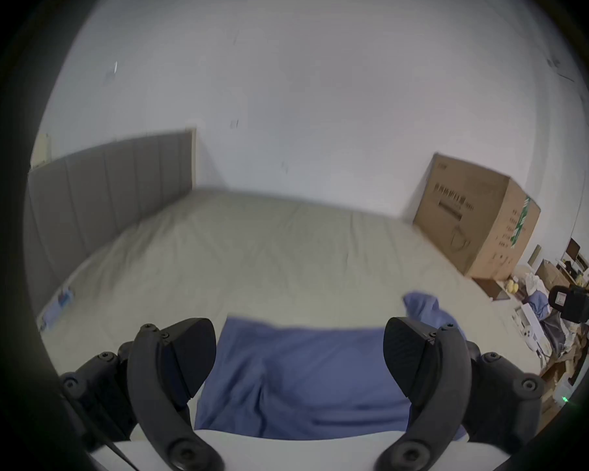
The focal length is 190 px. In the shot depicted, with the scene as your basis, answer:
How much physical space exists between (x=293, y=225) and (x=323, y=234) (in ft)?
0.415

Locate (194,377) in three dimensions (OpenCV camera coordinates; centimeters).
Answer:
(-4.7, 6.6, 6.1)

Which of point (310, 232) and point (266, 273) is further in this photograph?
point (310, 232)

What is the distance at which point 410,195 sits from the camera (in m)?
1.050

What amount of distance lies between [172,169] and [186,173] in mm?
148

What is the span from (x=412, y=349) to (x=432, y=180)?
126.1 centimetres

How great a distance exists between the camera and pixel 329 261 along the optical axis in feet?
1.924

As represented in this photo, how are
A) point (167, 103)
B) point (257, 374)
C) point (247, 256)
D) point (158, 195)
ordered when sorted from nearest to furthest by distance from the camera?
point (257, 374) < point (247, 256) < point (158, 195) < point (167, 103)

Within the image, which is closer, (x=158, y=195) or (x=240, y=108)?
(x=158, y=195)

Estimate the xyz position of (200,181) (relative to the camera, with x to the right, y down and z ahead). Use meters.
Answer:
(-0.624, -0.351, 1.087)

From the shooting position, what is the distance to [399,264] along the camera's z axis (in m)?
0.616

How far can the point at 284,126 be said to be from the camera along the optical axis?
2.995ft

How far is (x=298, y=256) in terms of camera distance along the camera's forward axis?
1.918ft

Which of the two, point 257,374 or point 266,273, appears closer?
point 257,374

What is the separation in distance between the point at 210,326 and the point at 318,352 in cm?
30.5

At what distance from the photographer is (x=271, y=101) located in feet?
2.759

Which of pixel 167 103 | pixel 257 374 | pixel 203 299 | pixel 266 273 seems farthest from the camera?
pixel 167 103

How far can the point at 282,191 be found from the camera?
110.0 cm

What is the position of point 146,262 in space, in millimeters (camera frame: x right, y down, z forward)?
(-445, 80, 435)

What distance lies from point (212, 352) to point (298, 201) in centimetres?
99.4

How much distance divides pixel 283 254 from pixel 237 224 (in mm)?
248

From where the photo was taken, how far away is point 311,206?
3.260ft

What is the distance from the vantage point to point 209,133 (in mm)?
937
